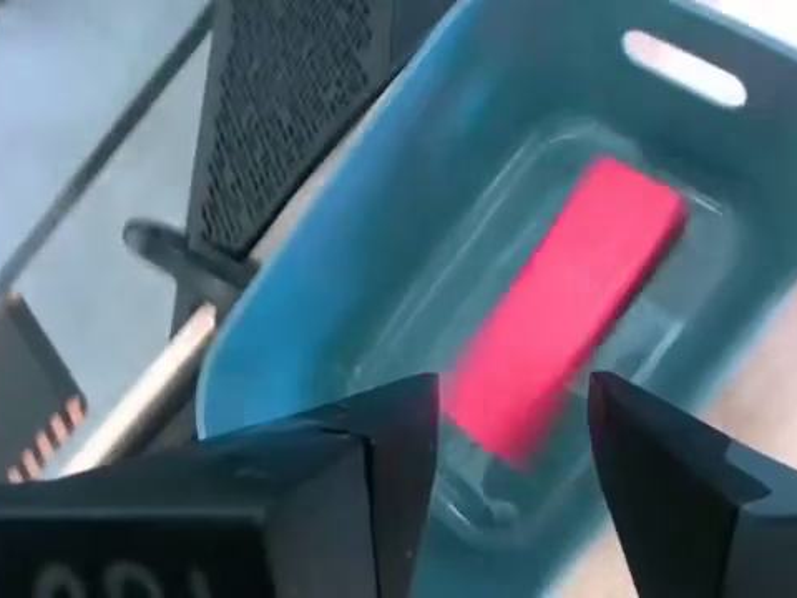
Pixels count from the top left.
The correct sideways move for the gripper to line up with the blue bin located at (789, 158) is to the right.
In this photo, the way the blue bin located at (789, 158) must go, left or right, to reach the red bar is left.
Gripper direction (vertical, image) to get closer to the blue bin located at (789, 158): up.
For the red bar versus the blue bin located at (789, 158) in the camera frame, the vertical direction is down.
